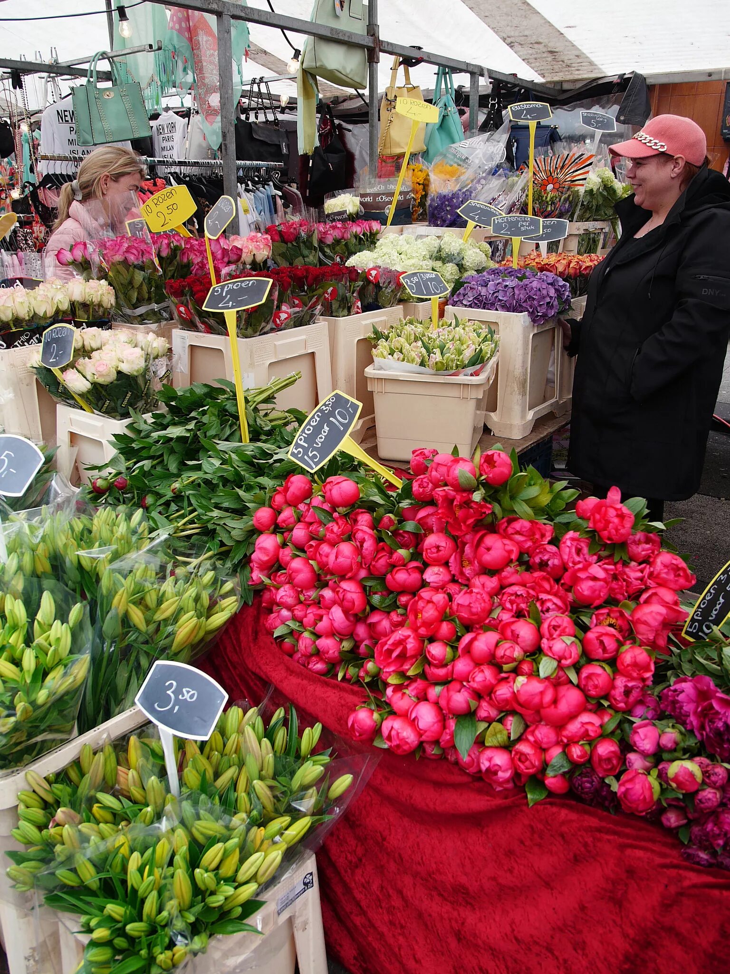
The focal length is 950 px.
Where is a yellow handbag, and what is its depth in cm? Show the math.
Location: (399, 122)
Opposite edges: (398, 155), (399, 57)
Size in the image = sqrt((399 - 398)**2 + (155 - 57)**2) = 98 px
Real size ~ 47.1 cm
Distance = focal length * real size / size in the image = 950 * 47.1 / 98 = 456.6 cm
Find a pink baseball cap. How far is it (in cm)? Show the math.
Location: (666, 140)
Opposite edges: (609, 146), (705, 138)
Size in the image = sqrt((705 - 609)**2 + (146 - 138)**2) = 96 px
Real size ~ 24.7 cm
Distance = focal length * real size / size in the image = 950 * 24.7 / 96 = 244.4 cm
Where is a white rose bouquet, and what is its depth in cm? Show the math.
Location: (107, 372)
Opposite edges: (40, 381), (166, 355)
Size in the image = sqrt((166 - 40)**2 + (381 - 355)**2) = 129 px
Real size ~ 29.3 cm
Distance = focal length * real size / size in the image = 950 * 29.3 / 129 = 215.8 cm
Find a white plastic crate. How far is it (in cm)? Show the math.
Location: (258, 360)
Opposite edges: (172, 355), (330, 366)
Size in the image = sqrt((330 - 172)**2 + (366 - 355)**2) = 158 px
Real size ~ 40.5 cm
Distance = focal length * real size / size in the image = 950 * 40.5 / 158 = 243.5 cm
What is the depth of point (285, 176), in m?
5.938
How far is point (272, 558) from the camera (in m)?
1.750
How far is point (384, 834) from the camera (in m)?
1.628
